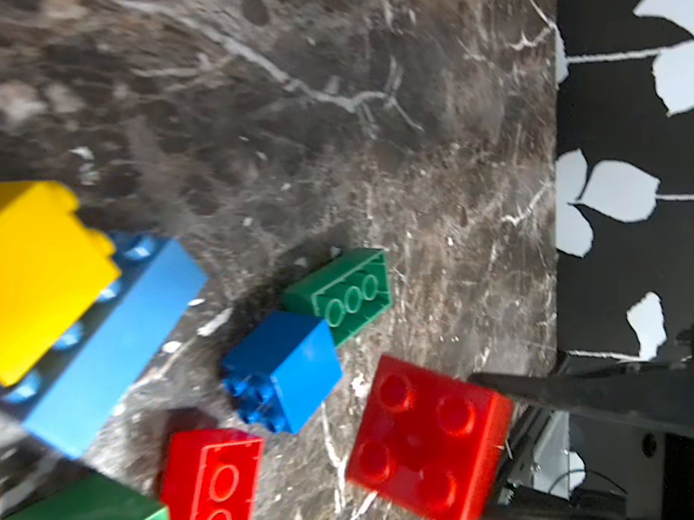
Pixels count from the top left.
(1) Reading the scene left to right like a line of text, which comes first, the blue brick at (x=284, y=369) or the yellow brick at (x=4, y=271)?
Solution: the yellow brick
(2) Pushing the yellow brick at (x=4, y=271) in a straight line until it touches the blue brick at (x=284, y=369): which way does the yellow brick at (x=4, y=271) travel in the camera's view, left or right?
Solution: right
